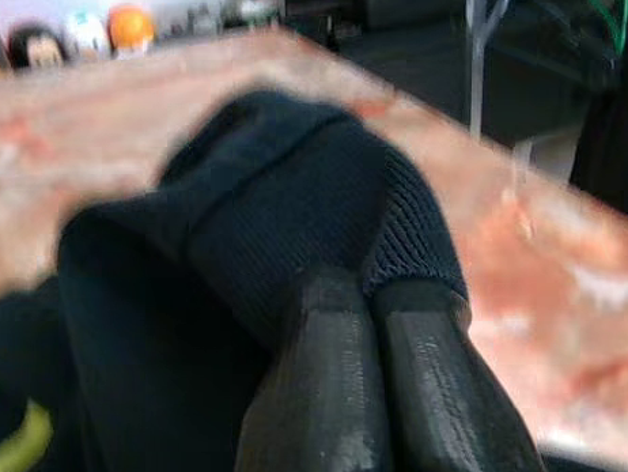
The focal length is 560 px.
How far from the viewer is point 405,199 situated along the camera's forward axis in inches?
4.08

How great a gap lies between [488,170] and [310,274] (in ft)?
1.032

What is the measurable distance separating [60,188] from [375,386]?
0.400 m

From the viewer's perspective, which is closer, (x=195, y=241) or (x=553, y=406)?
(x=195, y=241)

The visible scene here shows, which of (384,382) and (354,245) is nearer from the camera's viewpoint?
(384,382)

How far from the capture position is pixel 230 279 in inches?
4.12

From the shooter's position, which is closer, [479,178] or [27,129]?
[479,178]

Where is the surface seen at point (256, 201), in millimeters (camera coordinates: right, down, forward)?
(-12, -7, 114)

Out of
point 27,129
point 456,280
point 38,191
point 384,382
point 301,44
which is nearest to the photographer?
point 384,382

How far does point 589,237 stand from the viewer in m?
0.305

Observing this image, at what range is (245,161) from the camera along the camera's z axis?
0.120 meters

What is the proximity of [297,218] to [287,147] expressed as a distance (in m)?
0.019

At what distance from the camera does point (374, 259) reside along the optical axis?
9.2cm

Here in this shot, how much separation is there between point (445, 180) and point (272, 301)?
11.51 inches

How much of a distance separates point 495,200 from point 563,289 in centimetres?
8.7

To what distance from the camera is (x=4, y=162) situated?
45.6 cm

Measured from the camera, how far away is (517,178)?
36.4cm

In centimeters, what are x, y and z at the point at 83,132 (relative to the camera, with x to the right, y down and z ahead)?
(-20.8, -9.3, 49.6)

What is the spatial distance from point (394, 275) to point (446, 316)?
14 millimetres

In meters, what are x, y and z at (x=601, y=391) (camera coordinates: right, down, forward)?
(0.118, 0.064, 0.219)

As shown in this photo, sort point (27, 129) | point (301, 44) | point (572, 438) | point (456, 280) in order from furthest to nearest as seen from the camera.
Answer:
point (301, 44) → point (27, 129) → point (572, 438) → point (456, 280)

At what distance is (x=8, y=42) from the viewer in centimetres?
115.0

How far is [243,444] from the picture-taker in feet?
0.203
